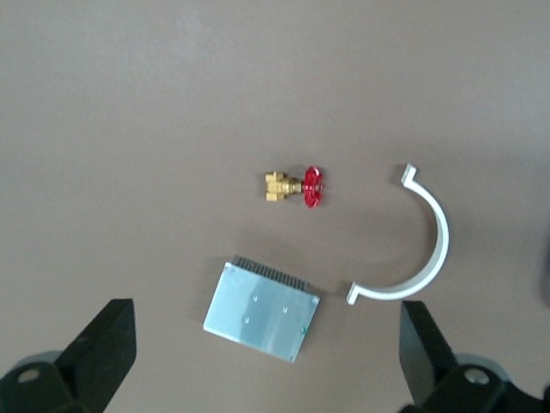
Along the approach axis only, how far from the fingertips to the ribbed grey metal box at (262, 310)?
About 40.7 centimeters
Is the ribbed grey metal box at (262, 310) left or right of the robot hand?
Left
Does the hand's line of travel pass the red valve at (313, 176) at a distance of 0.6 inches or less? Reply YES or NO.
NO
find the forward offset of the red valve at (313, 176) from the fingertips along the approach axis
About 39.9 centimeters
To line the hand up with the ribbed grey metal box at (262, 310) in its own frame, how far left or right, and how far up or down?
Left 3.4 centimeters, then down 17.6 centimeters
